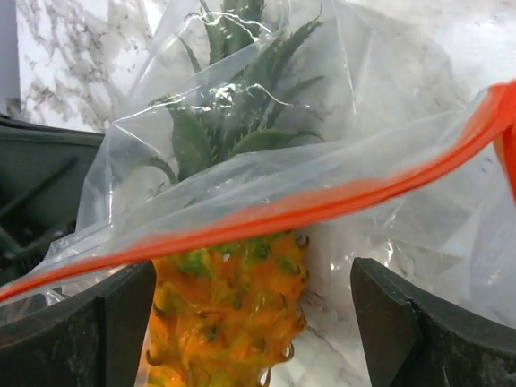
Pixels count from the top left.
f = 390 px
Of the pineapple at (227,322) and the leaf at (304,84), the one the claw is nearest to is the pineapple.
